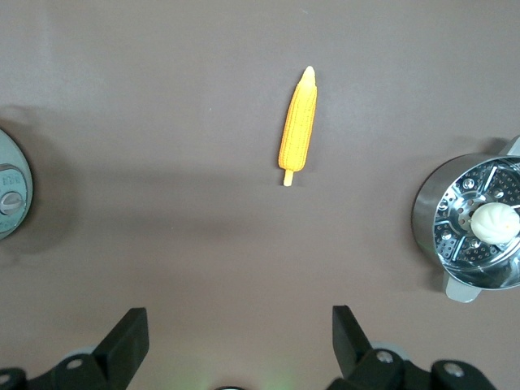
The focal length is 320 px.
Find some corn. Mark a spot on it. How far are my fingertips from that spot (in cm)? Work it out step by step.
Where the fingertips would meet: at (241, 310), depth ≈ 16.4 cm
Corn: at (291, 158), depth ≈ 54.5 cm
Ahead = object depth - fingertip depth = 54.5 - 16.4 = 38.1 cm
Right of the fingertips ≈ 6.1 cm
Down from the fingertips ≈ -12.6 cm
Straight-line distance = sqrt(ahead^2 + right^2 + down^2) = sqrt(38.1^2 + 6.1^2 + (-12.6)^2) = 40.6 cm
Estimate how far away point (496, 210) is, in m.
0.549
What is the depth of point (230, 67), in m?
0.553
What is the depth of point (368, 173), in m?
0.588
